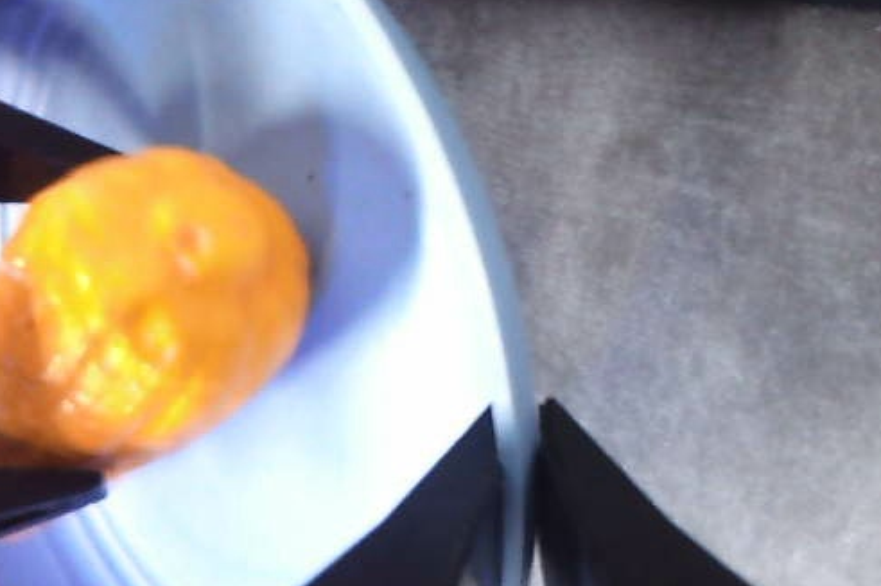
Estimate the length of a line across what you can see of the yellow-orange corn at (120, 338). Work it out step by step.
Real size ≈ 5.3 cm
Opposite edges: (116, 474), (127, 157)
Apparent size = √((127 - 116)² + (474 - 157)²) = 317 px
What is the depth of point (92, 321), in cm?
11.6
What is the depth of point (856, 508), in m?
0.178
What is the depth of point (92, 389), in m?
0.119
